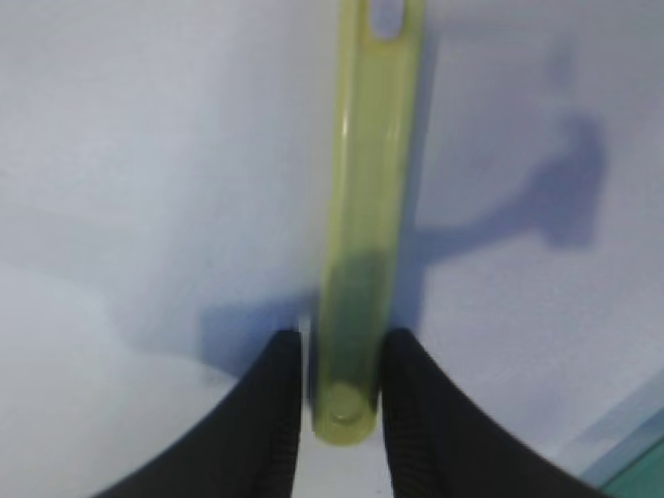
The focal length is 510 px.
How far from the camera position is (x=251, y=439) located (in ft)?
0.247

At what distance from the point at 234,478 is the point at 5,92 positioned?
0.082 metres

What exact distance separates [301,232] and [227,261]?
0.017 metres

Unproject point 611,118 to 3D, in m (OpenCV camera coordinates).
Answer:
(0.055, -0.022, 0.101)

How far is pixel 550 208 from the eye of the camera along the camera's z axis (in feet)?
0.350

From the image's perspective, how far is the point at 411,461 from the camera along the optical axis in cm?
8.8

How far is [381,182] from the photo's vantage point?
99 millimetres

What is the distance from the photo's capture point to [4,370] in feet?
0.379

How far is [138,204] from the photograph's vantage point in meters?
0.105

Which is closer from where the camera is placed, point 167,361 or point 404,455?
point 404,455

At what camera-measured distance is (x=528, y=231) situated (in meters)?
0.108

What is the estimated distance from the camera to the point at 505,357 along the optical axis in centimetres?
11.7

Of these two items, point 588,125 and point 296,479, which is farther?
point 296,479

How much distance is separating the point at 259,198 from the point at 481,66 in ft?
0.165

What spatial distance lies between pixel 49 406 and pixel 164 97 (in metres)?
0.077

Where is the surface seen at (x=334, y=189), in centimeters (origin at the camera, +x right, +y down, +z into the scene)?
(0.0, -0.9, 10.1)

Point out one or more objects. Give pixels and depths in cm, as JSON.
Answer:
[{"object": "narrow yellow-green bar", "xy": [363, 208], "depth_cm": 10.1}]
